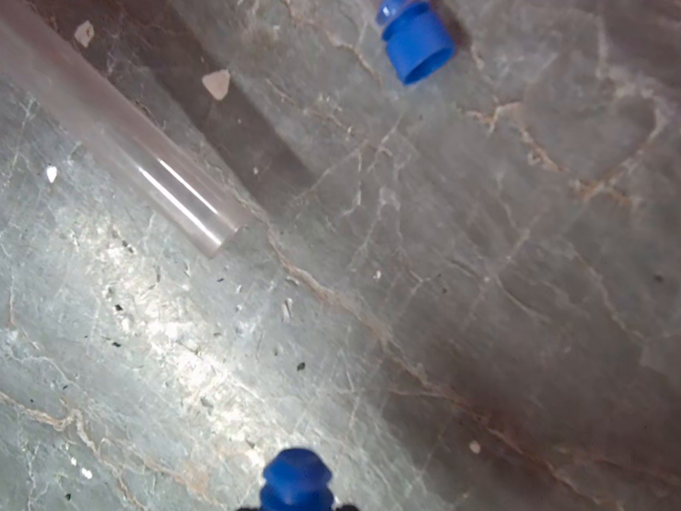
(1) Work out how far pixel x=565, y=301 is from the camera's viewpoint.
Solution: 138 mm.
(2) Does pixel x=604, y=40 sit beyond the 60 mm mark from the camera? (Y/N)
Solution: Y.
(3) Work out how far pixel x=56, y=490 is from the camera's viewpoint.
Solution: 154 mm.
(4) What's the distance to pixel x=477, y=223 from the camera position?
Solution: 139 mm.
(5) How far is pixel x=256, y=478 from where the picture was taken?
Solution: 147 mm.
